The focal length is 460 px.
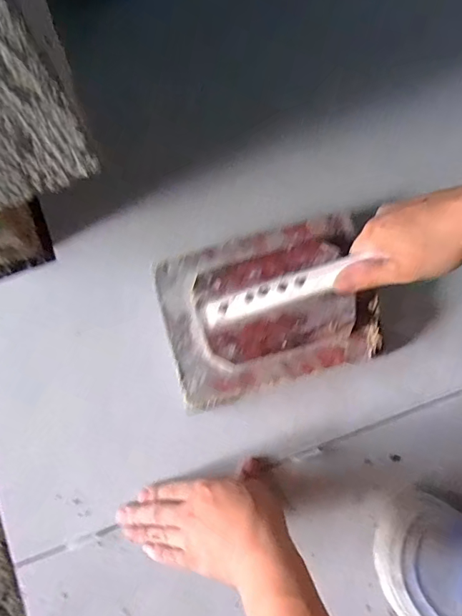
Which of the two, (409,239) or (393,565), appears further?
(393,565)

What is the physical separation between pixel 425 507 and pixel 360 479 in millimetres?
65

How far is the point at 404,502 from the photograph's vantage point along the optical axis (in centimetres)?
44.8

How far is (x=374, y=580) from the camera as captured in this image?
45.9 cm

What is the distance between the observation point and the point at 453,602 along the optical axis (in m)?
0.409

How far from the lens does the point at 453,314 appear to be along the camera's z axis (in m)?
0.509

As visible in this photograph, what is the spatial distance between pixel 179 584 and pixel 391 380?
1.001 ft

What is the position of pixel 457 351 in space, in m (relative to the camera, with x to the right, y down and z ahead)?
(0.249, 0.048, 0.502)

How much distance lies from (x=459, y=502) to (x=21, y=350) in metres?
0.485

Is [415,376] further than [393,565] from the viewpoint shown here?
Yes

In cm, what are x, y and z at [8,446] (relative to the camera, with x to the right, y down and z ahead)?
(-23.3, 14.6, 47.9)

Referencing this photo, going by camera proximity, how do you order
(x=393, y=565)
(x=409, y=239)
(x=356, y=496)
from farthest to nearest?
(x=356, y=496), (x=393, y=565), (x=409, y=239)

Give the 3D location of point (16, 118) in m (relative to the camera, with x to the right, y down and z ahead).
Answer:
(-0.129, -0.113, 0.273)

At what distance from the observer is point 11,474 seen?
47.5cm

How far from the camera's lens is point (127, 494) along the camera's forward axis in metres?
0.472

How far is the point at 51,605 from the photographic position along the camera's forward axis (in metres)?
0.453

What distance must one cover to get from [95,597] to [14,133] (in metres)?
0.431

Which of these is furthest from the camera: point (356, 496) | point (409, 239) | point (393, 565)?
point (356, 496)

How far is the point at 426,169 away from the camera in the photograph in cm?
97.3

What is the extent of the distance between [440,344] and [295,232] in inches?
8.00

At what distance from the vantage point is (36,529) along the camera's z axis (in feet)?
1.525

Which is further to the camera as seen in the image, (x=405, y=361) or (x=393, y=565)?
(x=405, y=361)

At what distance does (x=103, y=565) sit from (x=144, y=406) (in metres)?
0.159
